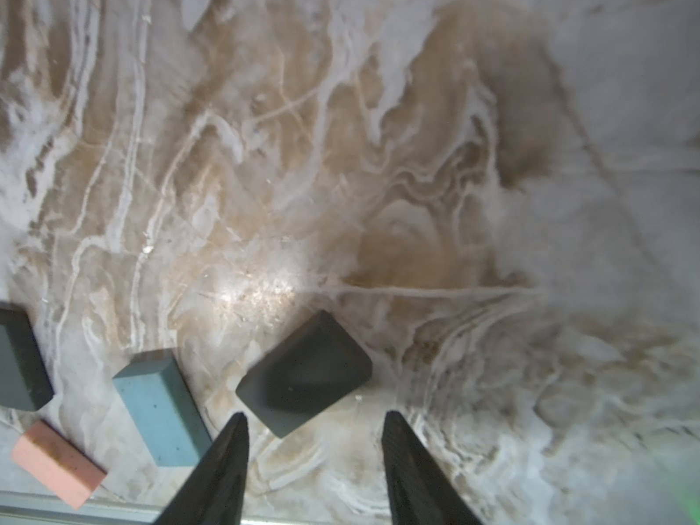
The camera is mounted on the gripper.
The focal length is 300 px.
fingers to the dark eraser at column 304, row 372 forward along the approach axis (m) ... 0.01
